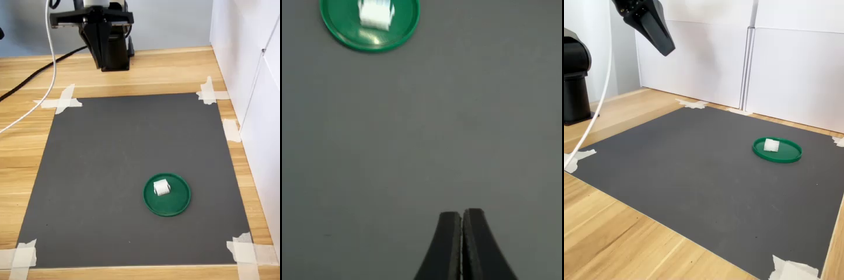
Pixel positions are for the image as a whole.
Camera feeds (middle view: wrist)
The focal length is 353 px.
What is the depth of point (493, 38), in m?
0.34
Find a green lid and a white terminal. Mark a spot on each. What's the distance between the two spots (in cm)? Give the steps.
Green lid: at (345, 28), depth ≈ 31.4 cm
White terminal: at (376, 13), depth ≈ 31.8 cm
Difference in the image plane ≈ 3.0 cm
Depth difference = 31.8 - 31.4 = 0.4 cm
Straight-line distance = sqrt(difference in the image plane^2 + depth difference^2) = sqrt(3.0^2 + 0.4^2) = 3.0 cm
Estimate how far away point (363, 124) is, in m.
0.30
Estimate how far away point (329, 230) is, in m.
0.27
